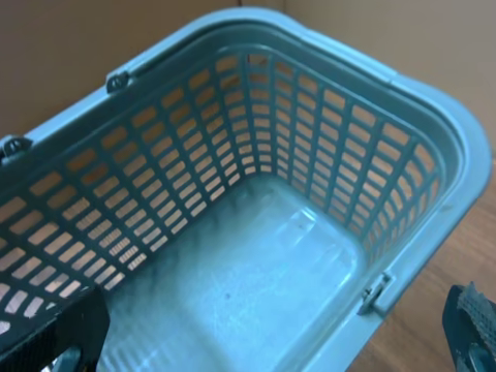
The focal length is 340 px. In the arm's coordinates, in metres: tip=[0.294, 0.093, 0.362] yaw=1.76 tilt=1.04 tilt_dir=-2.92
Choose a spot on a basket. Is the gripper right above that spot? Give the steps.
Basket: pixel (248, 189)
Spot straight below the gripper: below the image
Error right in the image ≈ -0.064 m
Error up in the image ≈ 0.261 m
Image right, in the arm's axes = (cos(yaw), sin(yaw)) = (cos(1.76), sin(1.76)) = (-0.188, 0.982)
Image up, in the arm's axes = (-sin(yaw), cos(yaw)) = (-0.982, -0.188)
Move = error right * image right + error up * image up = -0.064 * (-0.188, 0.982) + 0.261 * (-0.982, -0.188) = (-0.244, -0.112) m
Goal = tip + move = (0.294, 0.093) + (-0.244, -0.112) = (0.050, -0.019) m
Distance to move = sqrt((-0.244)^2 + (-0.112)^2) = 0.268 m
Lined up (within 0.02 m)? 0.268 >= 0.02, so no
